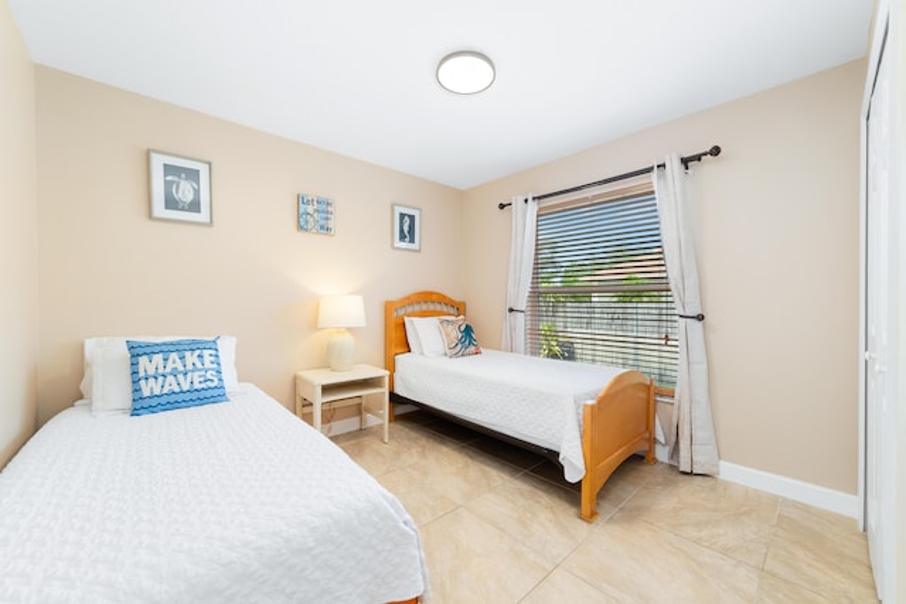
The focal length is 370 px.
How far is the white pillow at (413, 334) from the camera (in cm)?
339.3
